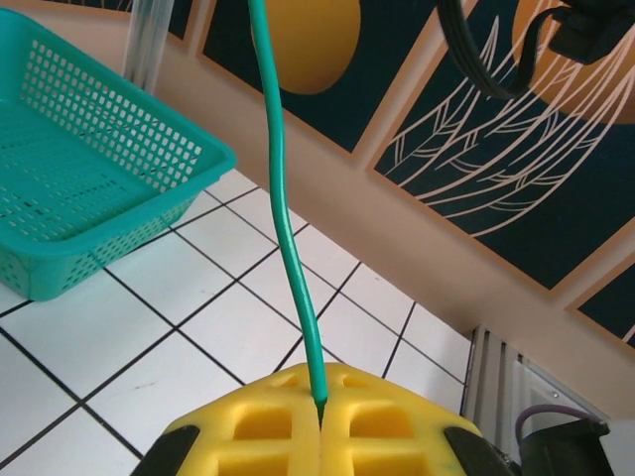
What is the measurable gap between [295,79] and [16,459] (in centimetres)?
55.0

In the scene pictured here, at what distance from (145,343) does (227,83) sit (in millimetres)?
470

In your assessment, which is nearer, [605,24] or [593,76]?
[605,24]

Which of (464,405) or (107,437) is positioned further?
(464,405)

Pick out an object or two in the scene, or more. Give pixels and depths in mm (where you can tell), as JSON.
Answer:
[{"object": "teal basket", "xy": [109, 249], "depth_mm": 348}, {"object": "green cable", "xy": [285, 218]}]

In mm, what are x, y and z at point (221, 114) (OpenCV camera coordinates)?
(-164, -219, 683)

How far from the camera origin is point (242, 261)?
0.485m

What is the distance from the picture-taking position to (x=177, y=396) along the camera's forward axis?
327mm

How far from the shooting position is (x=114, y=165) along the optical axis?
0.492 metres

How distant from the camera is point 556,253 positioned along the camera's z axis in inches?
21.06

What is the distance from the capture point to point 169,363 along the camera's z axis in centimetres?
34.6

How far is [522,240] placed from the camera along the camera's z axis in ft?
1.798

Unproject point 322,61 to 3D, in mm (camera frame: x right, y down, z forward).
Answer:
(11, -263, 576)

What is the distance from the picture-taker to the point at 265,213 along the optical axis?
58.4cm

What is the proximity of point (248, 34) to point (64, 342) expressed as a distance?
50.9cm

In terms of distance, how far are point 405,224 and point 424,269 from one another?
0.260 feet

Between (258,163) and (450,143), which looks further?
(258,163)

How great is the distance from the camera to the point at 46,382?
0.292m
